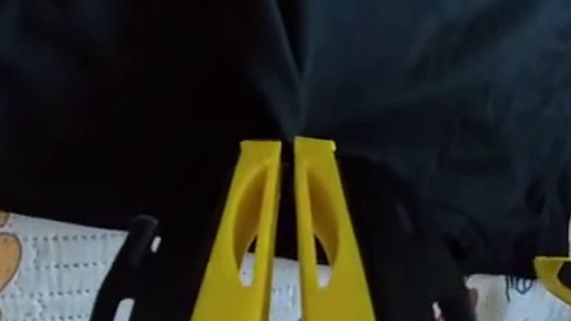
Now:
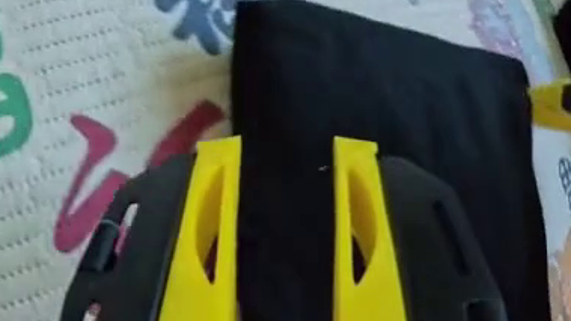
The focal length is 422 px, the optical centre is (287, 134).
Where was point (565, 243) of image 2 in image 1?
out of view
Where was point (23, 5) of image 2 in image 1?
out of view
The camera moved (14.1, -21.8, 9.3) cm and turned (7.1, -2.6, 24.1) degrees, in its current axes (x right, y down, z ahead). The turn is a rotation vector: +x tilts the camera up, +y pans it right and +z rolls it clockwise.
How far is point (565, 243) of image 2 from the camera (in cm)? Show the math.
Same point in image 1: out of view, so can't triangulate
Estimated depth ≈ 40.5 cm
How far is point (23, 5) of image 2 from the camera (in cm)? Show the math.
Same point in image 1: out of view, so can't triangulate
Estimated depth ≈ 20.5 cm
